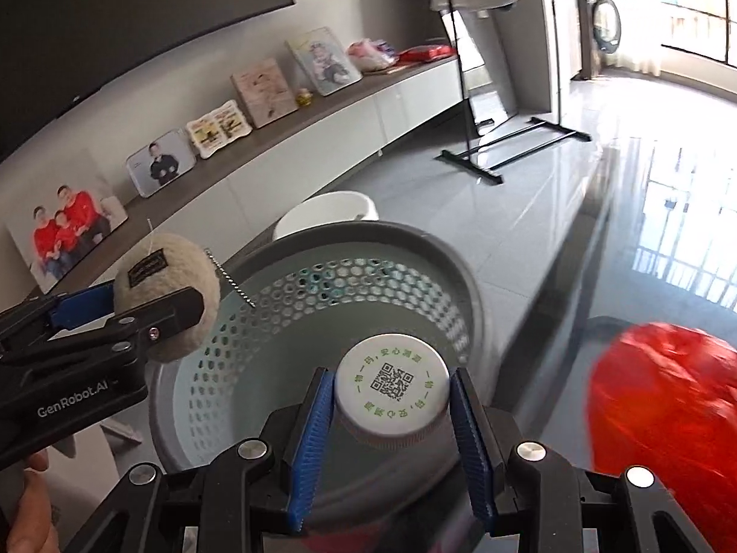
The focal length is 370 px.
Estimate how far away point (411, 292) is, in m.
0.341
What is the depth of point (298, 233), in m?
0.339
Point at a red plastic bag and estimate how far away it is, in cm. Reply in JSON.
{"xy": [675, 399], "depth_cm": 11.2}
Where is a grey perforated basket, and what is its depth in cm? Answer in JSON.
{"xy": [326, 288], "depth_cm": 37.5}
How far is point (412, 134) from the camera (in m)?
1.654
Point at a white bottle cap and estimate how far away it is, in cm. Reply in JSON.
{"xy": [389, 380], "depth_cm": 11.8}
